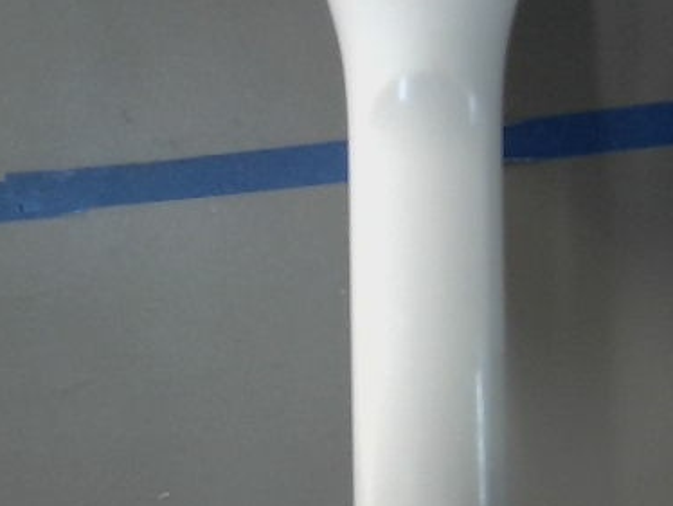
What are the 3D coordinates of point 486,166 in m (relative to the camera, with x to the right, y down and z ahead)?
(0.023, -0.013, 0.129)

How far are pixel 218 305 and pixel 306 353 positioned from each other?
26 millimetres

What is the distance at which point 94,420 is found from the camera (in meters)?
0.226

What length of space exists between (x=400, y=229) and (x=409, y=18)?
3.2cm

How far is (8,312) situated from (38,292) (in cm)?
1.1

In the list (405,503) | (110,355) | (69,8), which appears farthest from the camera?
(110,355)

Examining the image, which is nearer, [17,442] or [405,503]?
[405,503]

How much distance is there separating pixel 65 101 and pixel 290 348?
80mm

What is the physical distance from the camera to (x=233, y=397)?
22.1 centimetres

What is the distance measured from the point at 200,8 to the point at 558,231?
9.7 cm

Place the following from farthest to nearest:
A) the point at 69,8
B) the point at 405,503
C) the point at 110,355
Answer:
the point at 110,355
the point at 69,8
the point at 405,503

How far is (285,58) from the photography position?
190 mm

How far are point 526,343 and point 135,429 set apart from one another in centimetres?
10.7

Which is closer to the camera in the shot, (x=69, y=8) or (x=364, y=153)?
(x=364, y=153)

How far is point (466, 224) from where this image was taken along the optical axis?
12.7 cm

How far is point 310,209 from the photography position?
20.2cm

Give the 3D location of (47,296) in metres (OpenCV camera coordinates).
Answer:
(-0.073, 0.011, 0.214)

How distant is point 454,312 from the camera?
12.6 centimetres

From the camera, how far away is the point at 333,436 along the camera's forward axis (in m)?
0.224

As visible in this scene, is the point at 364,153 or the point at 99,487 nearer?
the point at 364,153

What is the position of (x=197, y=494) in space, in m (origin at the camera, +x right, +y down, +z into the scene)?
(-0.039, 0.068, 0.233)

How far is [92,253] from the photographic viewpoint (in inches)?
8.23

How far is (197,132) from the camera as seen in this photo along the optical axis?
0.197 m
